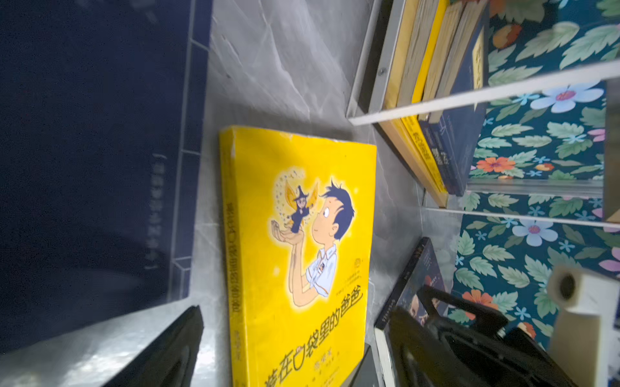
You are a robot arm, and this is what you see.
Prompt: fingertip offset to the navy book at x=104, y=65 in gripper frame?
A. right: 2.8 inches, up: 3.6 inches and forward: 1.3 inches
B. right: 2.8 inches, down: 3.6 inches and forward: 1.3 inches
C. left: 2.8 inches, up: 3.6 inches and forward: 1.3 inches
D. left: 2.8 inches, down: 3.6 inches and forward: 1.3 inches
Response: C

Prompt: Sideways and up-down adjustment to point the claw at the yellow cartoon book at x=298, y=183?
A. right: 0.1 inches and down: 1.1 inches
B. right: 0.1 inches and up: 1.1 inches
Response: B

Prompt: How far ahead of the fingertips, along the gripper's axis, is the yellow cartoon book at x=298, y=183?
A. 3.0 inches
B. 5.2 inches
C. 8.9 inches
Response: A

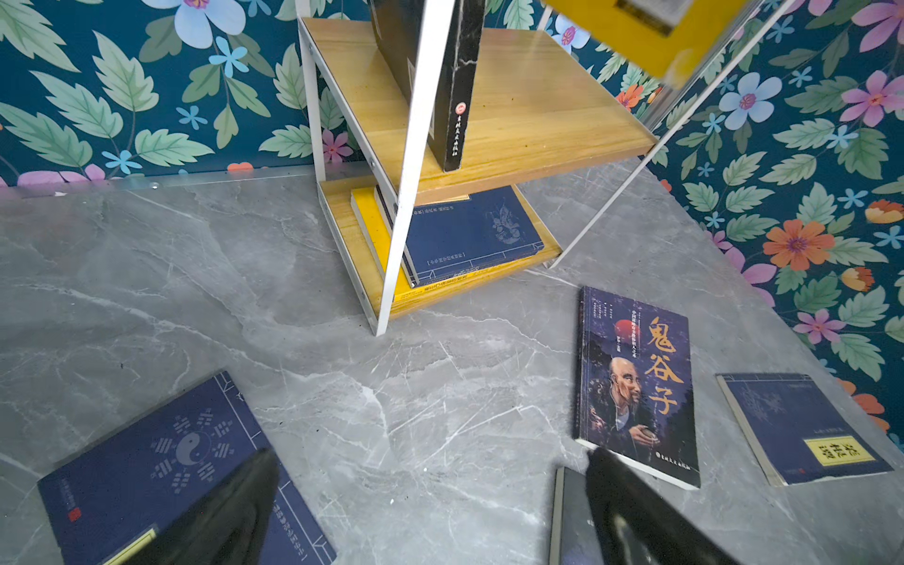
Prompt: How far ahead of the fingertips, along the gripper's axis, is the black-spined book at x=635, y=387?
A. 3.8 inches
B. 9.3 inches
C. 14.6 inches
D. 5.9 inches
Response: B

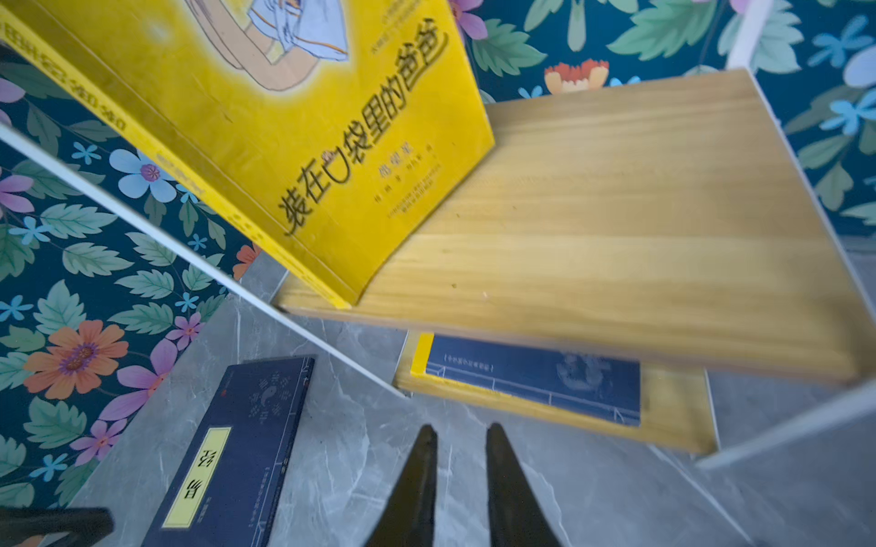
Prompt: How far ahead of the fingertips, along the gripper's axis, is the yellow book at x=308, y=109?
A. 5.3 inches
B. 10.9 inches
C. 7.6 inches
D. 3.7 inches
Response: D

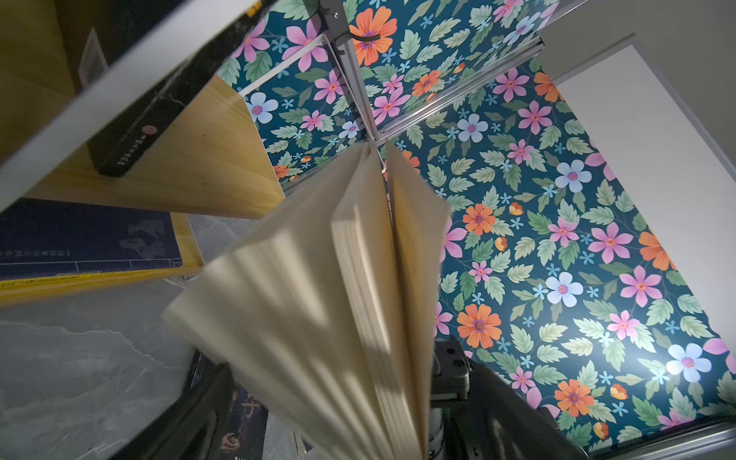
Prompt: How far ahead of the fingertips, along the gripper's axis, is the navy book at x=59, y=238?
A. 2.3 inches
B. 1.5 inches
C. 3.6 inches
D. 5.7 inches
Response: D

